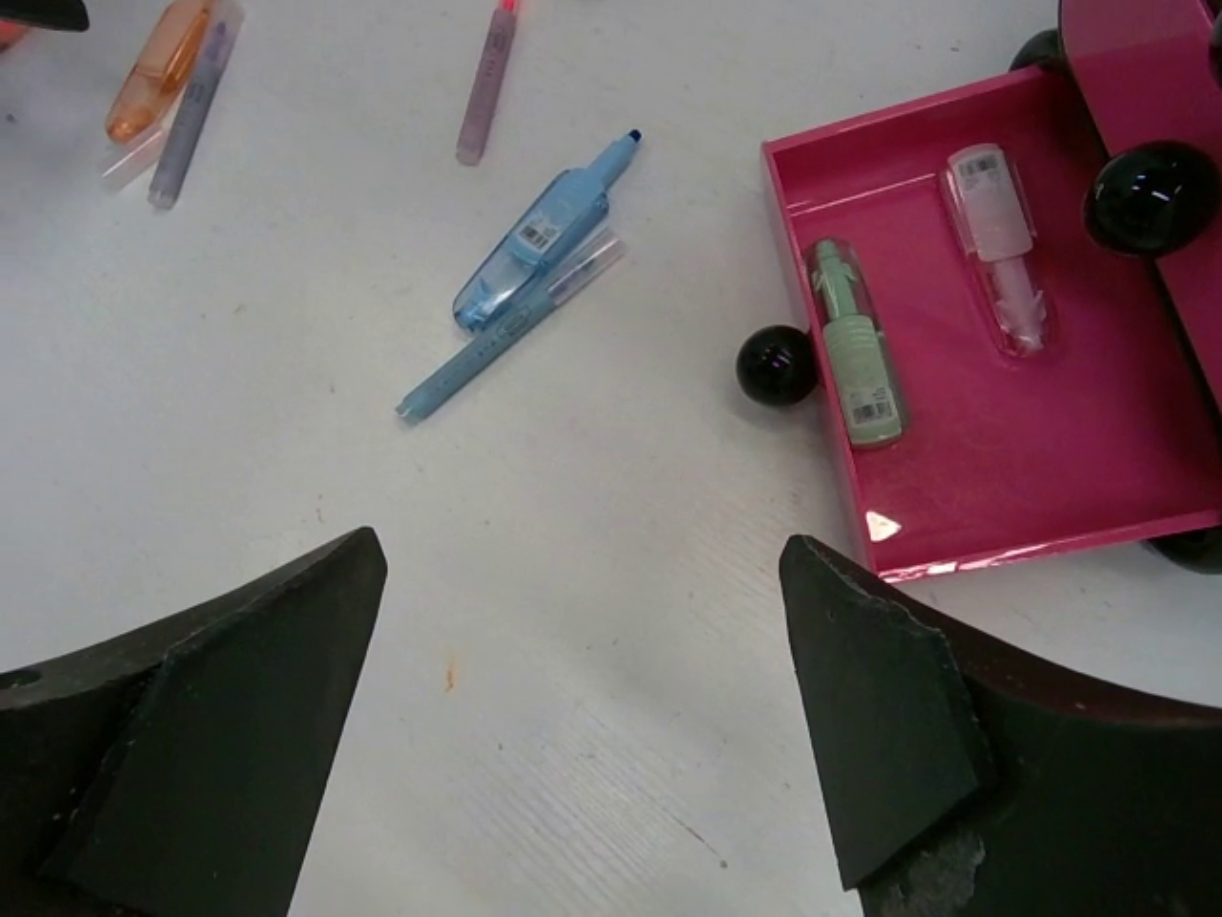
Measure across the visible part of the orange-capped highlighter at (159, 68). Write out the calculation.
True size ≈ 2.6 cm
Endpoints: (137, 57), (185, 82)
Apparent size = √((185 − 137)² + (82 − 57)²) = 54 px
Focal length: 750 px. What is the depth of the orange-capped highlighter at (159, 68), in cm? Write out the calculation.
Depth = focal length × true size ÷ apparent size = 750 × 2.6 ÷ 54 = 36.1 cm
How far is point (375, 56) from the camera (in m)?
0.375
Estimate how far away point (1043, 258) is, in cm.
28.2
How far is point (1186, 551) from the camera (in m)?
0.233
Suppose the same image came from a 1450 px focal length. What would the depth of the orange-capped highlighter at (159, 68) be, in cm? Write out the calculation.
Depth = focal length × true size ÷ apparent size = 1450 × 2.6 ÷ 54 = 69.8 cm
